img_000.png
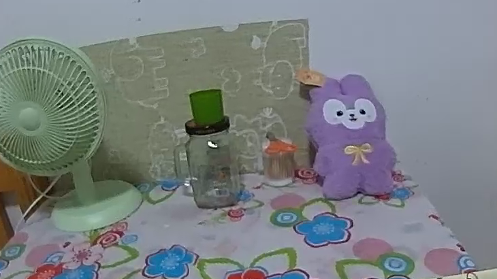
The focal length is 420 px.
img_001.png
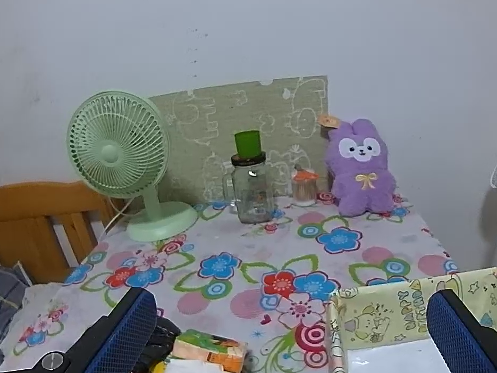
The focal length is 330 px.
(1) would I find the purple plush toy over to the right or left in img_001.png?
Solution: right
